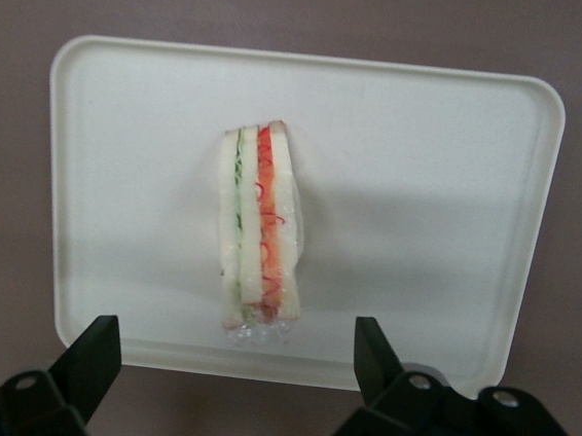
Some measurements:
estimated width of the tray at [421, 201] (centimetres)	27.3
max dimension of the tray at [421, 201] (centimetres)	39.0
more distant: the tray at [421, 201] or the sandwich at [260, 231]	tray
